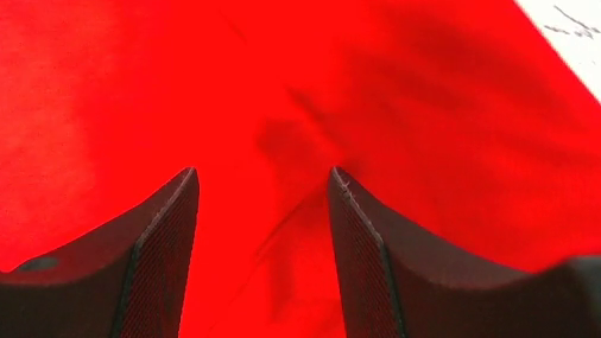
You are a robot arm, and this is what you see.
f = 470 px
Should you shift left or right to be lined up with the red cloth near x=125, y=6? Easy: left.
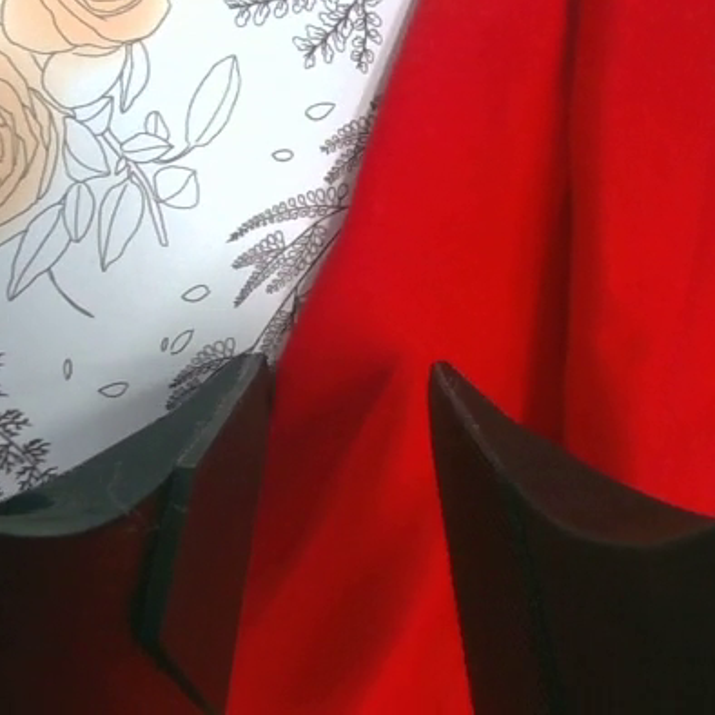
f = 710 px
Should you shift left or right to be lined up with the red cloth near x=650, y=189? Easy: right.
